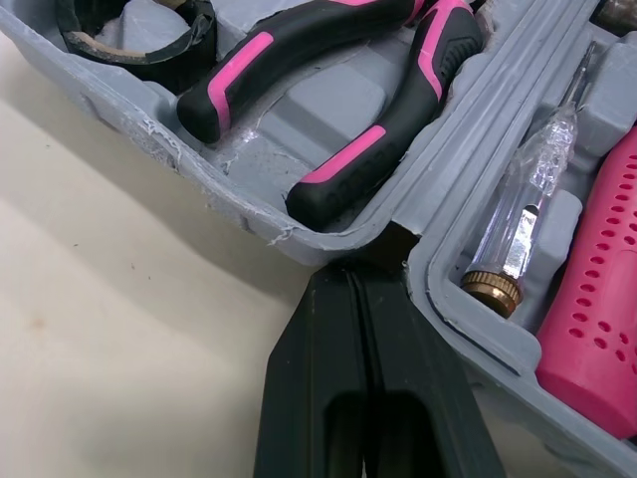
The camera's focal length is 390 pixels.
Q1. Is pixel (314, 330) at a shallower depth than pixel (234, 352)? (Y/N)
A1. Y

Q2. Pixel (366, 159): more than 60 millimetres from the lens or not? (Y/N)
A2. Y

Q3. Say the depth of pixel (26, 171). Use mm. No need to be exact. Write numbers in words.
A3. One hundred one millimetres

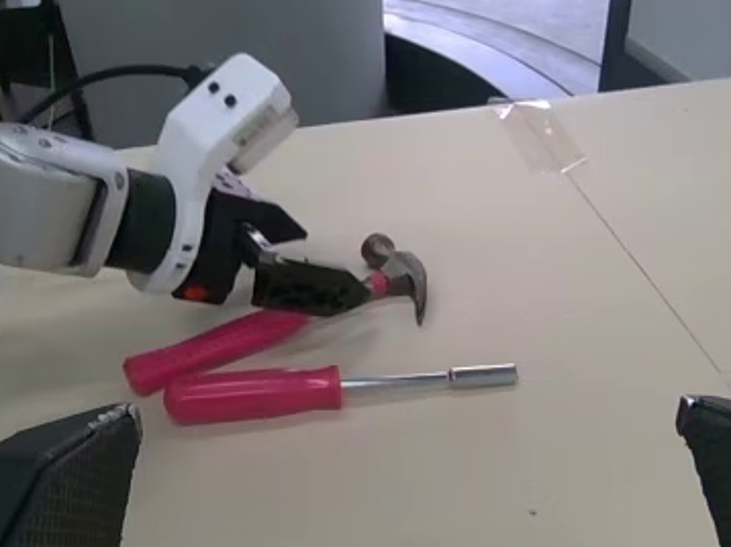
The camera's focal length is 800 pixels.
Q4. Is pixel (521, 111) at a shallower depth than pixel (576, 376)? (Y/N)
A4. N

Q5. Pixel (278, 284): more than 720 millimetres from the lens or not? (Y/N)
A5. N

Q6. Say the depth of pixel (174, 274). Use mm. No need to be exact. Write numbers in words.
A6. Three hundred ninety millimetres

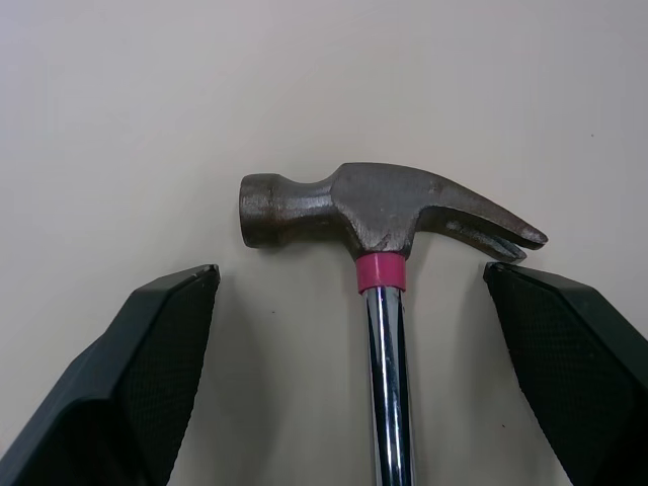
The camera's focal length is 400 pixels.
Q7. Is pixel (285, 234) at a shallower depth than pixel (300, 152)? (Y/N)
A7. Y

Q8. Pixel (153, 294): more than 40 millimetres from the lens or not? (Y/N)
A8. Y

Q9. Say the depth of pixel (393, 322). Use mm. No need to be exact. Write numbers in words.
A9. Ninety-six millimetres

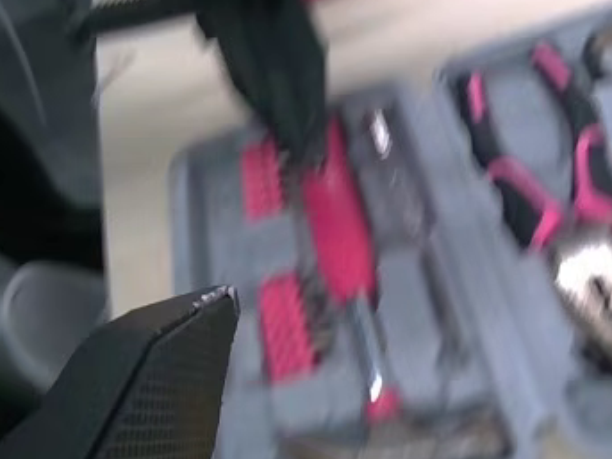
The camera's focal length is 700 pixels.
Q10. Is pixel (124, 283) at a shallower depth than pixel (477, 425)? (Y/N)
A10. N

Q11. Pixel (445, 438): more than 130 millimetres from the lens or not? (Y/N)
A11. Y

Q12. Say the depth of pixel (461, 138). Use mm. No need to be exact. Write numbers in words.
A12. Two hundred ninety-three millimetres

